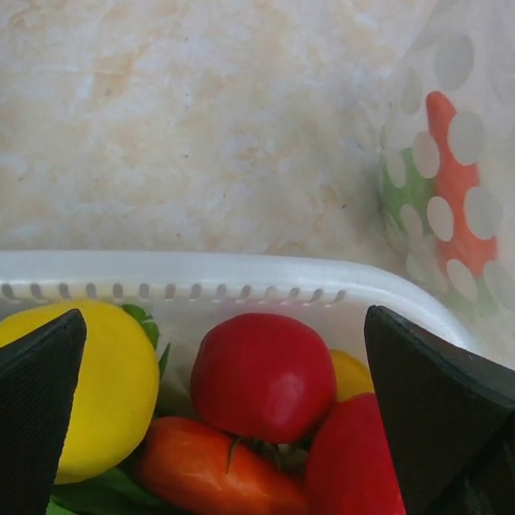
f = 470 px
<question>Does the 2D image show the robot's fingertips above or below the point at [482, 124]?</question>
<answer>below</answer>
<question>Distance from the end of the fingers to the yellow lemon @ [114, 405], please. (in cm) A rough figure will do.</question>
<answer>7 cm</answer>
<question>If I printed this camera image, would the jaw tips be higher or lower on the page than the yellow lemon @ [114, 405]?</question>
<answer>higher</answer>
